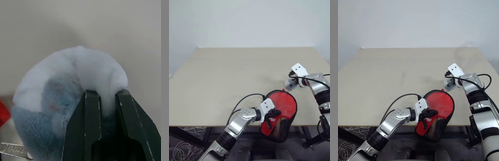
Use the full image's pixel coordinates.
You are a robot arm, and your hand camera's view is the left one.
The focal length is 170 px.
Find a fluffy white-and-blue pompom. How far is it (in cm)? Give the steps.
Location: (69, 95)
Edges: (18, 133), (121, 66)
Size in the image = √((121 - 18)² + (133 - 66)²) = 123 px
Actual size ≈ 6.4 cm
Distance = focal length · actual size / size in the image = 170 · 6.4 / 123 = 8.8 cm
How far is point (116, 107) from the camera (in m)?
0.074
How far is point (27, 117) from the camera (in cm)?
8.7
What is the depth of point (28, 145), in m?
0.085
